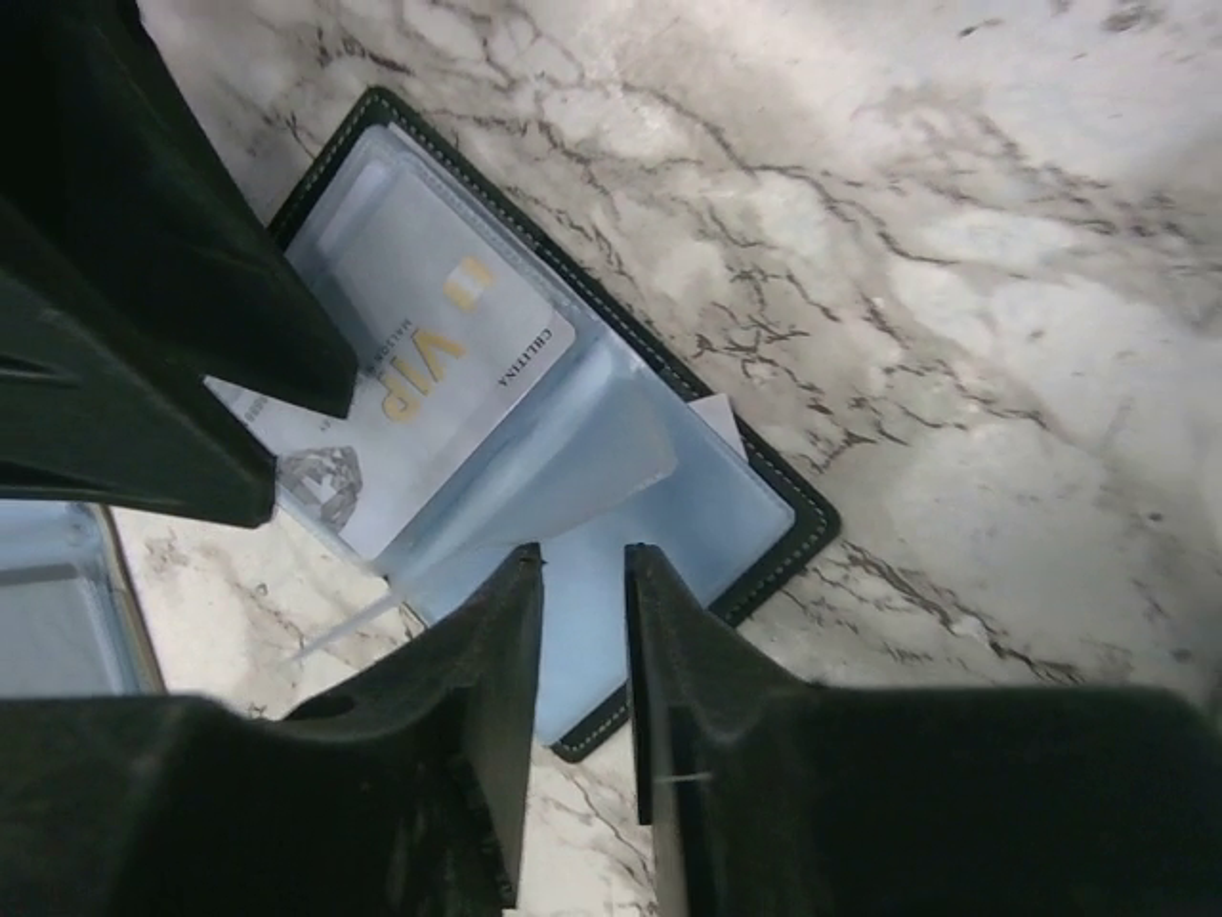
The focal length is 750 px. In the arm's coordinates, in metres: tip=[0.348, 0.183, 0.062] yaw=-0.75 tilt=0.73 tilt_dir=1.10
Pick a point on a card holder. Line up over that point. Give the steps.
Card holder: pixel (583, 457)
Where the gripper would land: (634, 511)
Gap right in the picture ≈ -0.012 m
Gap up in the picture ≈ 0.015 m
Picture right, in the arm's axes = (cos(yaw), sin(yaw)) = (cos(-0.75), sin(-0.75)) = (0.732, -0.682)
Picture up, in the arm's axes = (-sin(yaw), cos(yaw)) = (0.682, 0.732)
Move = gap right × picture right + gap up × picture up = -0.012 × (0.732, -0.682) + 0.015 × (0.682, 0.732) = (0.001, 0.019) m
Target = tip + move = (0.348, 0.183) + (0.001, 0.019) = (0.349, 0.202) m
Distance to move = √(0.001² + 0.019²) = 0.019 m
Lined up before moving (within 0.02 m)? 0.019 < 0.02, so yes
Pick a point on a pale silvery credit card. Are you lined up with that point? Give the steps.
Pale silvery credit card: pixel (451, 335)
Where the gripper would land: (634, 511)
Gap right in the picture ≈ -0.041 m
Gap up in the picture ≈ 0.045 m
Picture right, in the arm's axes = (cos(yaw), sin(yaw)) = (cos(-0.75), sin(-0.75)) = (0.732, -0.682)
Picture up, in the arm's axes = (-sin(yaw), cos(yaw)) = (0.682, 0.732)
Move = gap right × picture right + gap up × picture up = -0.041 × (0.732, -0.682) + 0.045 × (0.682, 0.732) = (0.001, 0.061) m
Target = tip + move = (0.348, 0.183) + (0.001, 0.061) = (0.349, 0.244) m
Distance to move = √(0.001² + 0.061²) = 0.061 m
Lined up (within 0.02 m)? 0.061 ≥ 0.02, so no
